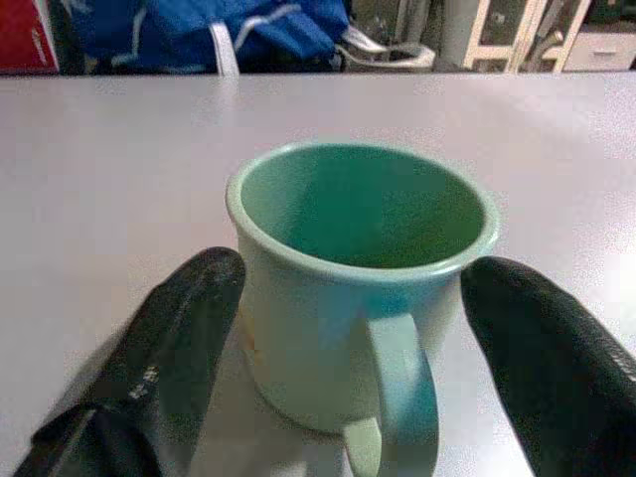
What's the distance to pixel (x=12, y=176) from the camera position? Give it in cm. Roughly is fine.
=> Close to 27 cm.
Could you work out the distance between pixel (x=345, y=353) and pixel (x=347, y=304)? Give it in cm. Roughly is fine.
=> 2 cm or so.
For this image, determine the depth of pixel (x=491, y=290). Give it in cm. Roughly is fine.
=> That's 9 cm.
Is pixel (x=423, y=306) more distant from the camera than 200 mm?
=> no
